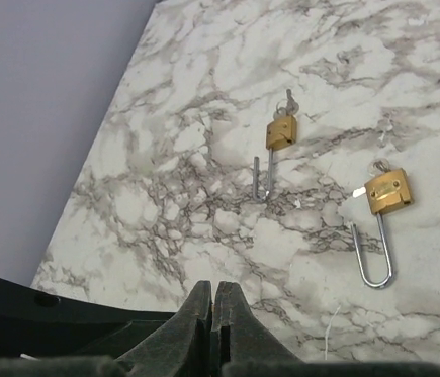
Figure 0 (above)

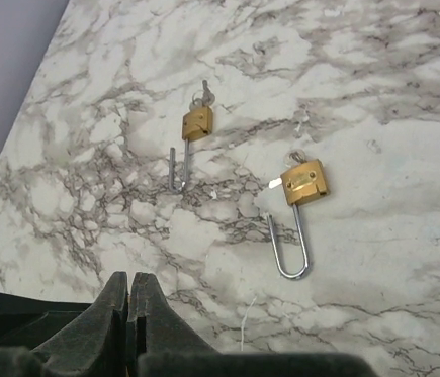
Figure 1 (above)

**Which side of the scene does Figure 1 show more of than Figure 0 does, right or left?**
Right.

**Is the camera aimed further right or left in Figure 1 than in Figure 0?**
Right.

